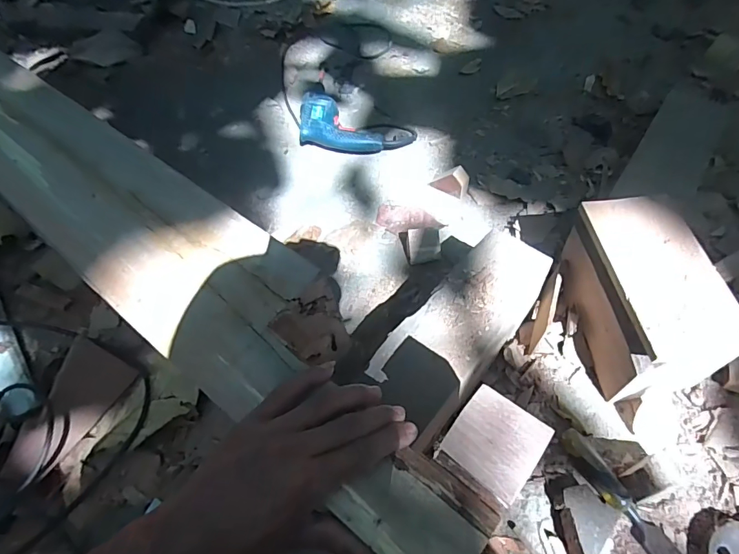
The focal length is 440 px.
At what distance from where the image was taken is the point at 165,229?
46.0 cm

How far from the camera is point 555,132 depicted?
932mm

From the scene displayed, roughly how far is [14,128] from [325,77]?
2.229 feet

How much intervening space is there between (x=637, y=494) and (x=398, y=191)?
0.643 m

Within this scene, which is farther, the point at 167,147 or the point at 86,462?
the point at 167,147

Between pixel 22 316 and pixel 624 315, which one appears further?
pixel 22 316

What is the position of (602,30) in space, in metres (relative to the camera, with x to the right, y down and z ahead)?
(0.605, -0.642, 1.089)

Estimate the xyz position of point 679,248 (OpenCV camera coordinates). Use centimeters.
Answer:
(41.7, -3.8, 55.4)

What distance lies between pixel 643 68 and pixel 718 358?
0.808 meters

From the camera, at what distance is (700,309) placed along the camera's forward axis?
50.5 centimetres

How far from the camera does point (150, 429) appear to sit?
2.121ft

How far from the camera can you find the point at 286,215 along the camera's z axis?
880 millimetres

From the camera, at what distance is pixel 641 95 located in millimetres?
943

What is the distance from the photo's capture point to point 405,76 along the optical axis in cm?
108.4

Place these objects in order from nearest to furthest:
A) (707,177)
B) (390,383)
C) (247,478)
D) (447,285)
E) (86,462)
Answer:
(247,478), (390,383), (447,285), (86,462), (707,177)

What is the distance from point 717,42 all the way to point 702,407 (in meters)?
0.950

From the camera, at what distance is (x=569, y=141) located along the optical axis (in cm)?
90.6

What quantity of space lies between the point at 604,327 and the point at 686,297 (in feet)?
0.362

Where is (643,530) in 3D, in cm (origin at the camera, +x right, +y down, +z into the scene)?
(34.0, 31.5, 51.5)

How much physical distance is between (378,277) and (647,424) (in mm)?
476

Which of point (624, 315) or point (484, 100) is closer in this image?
point (624, 315)

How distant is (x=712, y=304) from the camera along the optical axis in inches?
19.83

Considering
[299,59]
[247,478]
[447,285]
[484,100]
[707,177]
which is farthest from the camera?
[299,59]
